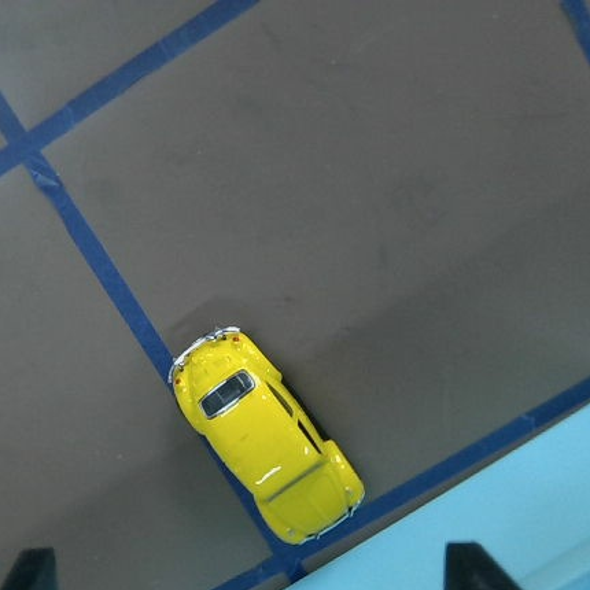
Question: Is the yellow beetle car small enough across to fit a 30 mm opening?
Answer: No.

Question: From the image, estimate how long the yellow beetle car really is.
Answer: Approx. 107 mm.

